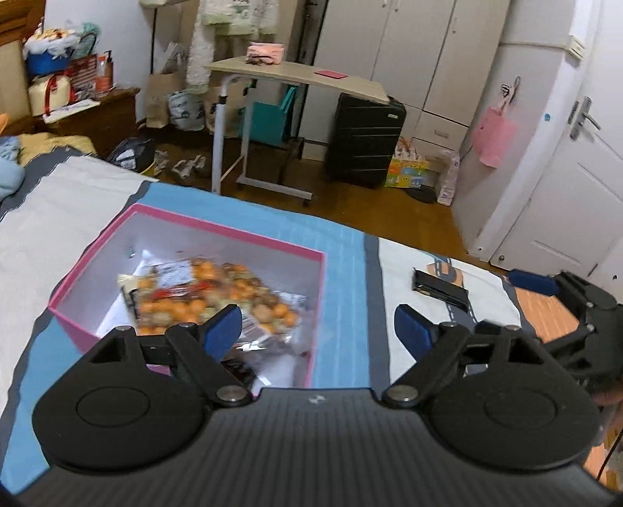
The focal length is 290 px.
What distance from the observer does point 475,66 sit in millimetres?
1315

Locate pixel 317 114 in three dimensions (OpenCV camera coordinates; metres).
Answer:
(0.021, -0.743, 1.622)

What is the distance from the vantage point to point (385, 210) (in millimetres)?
1556

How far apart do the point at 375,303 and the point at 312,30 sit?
1.74 m

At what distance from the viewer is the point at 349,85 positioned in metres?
0.85

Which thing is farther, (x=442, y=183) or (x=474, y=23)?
(x=442, y=183)

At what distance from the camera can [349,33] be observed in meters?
1.28

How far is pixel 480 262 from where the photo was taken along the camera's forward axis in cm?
138.4

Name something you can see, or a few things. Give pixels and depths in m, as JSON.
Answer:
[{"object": "flat black packet", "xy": [440, 289], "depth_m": 0.506}, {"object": "blue mat", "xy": [343, 265], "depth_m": 0.520}, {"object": "rolling side table", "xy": [296, 78], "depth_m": 0.782}, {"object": "pink box", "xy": [230, 234], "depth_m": 0.375}, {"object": "black suitcase", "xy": [362, 140], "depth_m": 1.492}]

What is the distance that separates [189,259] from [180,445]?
0.30 metres

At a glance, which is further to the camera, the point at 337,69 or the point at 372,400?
the point at 337,69

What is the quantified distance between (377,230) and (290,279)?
3.449ft

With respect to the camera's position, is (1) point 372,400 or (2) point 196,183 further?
(2) point 196,183

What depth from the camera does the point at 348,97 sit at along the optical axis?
134.3 cm

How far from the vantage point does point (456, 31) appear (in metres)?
1.19

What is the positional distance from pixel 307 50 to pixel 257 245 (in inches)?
66.62

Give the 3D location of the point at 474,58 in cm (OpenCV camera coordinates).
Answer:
(94.6, -107.7, 128.2)

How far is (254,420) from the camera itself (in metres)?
0.05
